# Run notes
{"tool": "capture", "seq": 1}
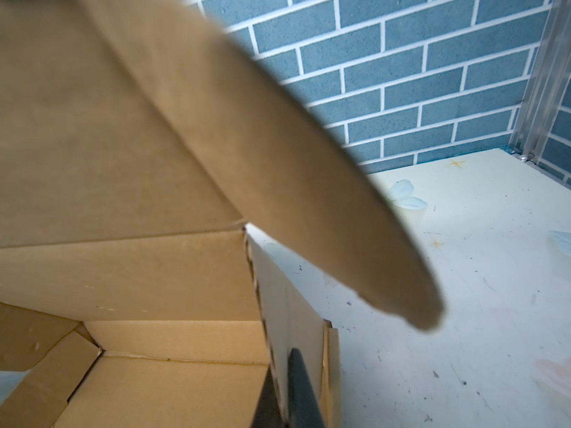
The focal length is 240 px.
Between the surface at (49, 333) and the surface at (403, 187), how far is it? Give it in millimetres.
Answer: roughly 486 mm
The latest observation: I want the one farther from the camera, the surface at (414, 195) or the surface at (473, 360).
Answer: The surface at (414, 195) is more distant.
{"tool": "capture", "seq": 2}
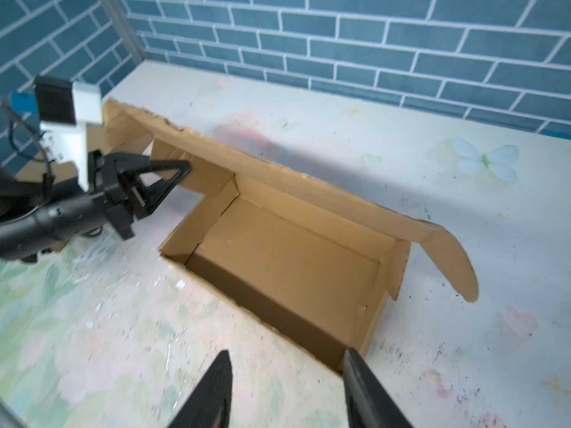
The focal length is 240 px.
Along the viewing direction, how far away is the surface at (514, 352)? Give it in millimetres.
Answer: I'd say 284 mm.
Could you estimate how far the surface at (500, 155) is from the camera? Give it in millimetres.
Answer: 427 mm or so.
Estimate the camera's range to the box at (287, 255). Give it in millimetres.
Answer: That's 371 mm.
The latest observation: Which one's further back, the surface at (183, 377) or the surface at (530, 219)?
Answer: The surface at (530, 219) is farther.
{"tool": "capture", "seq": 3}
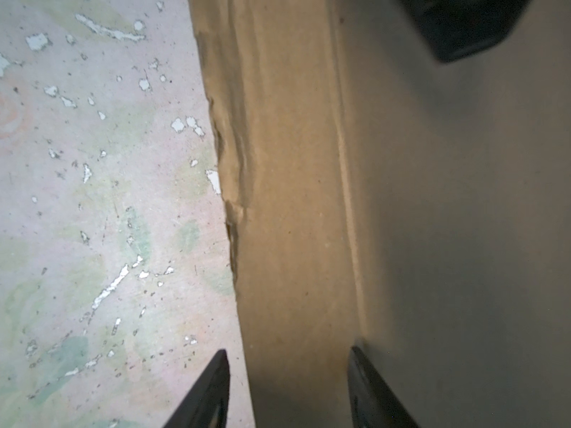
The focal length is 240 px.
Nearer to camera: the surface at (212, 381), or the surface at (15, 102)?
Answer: Pretty sure it's the surface at (212, 381).
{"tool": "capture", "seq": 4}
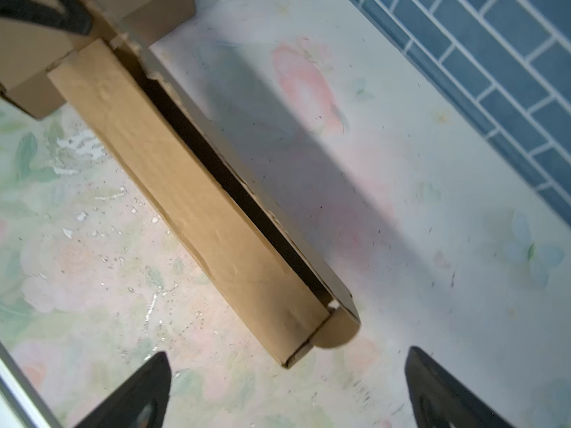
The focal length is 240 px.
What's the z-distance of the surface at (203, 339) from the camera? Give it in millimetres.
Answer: About 303 mm from the camera.
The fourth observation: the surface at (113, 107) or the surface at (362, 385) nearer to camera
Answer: The surface at (113, 107).
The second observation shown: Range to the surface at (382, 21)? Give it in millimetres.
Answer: Somewhere near 449 mm.
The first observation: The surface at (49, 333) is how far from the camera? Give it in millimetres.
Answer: 232 mm or so.
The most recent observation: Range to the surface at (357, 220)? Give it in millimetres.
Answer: Roughly 369 mm.
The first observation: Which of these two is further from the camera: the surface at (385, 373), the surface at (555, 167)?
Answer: The surface at (555, 167), I'd say.
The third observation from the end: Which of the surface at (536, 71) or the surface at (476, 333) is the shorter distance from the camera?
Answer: Pretty sure it's the surface at (476, 333).
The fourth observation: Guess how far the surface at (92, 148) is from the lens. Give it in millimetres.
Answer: Estimated at 341 mm.
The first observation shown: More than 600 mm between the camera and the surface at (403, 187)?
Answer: no
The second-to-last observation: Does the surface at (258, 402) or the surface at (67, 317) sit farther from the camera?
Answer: I'd go with the surface at (67, 317).
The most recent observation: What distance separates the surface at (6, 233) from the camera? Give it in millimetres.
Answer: About 302 mm from the camera.
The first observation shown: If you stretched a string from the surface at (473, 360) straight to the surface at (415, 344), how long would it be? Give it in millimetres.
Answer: I get 43 mm.
